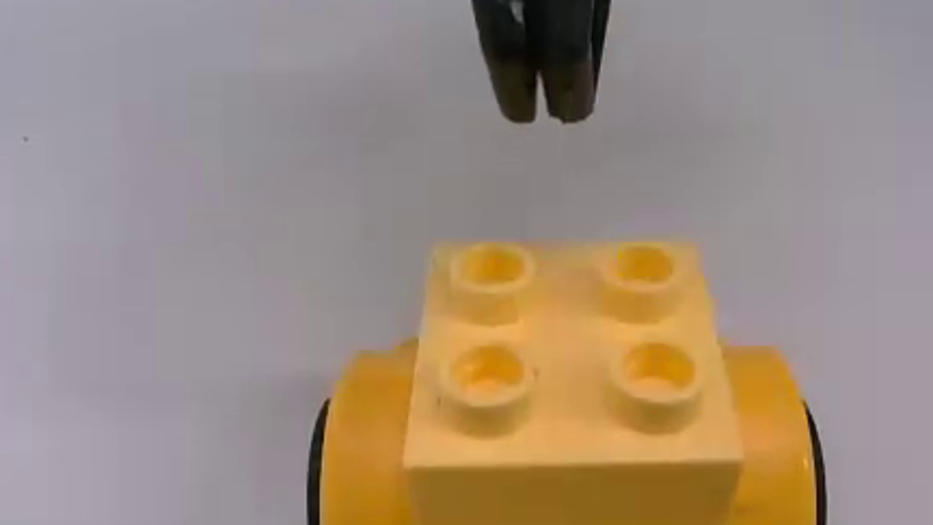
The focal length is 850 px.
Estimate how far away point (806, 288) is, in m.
0.163
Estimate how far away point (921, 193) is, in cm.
18.5
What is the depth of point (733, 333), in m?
0.154
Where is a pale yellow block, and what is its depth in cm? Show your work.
Location: (577, 515)
Opposite edges: (409, 413), (733, 403)
Span in the image = √((733 − 409)² + (413 − 403)²) = 324 px
Real span ≈ 3.3 cm
Depth = focal length × real span / span in the image = 850 × 3.3 / 324 = 8.7 cm
